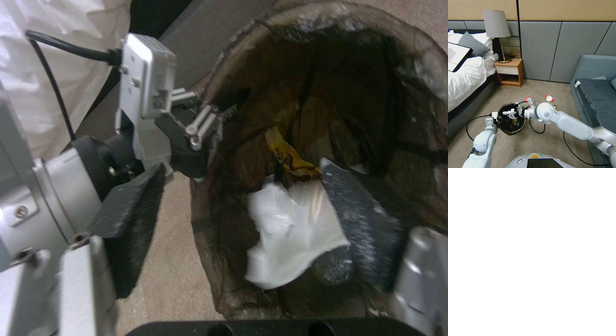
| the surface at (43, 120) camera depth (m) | 0.595 |
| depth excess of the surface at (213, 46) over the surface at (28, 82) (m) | 0.196 |
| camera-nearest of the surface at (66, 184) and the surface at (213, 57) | surface at (66, 184) |
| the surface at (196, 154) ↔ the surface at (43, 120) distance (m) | 0.571 |
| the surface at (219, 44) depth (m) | 0.735 |
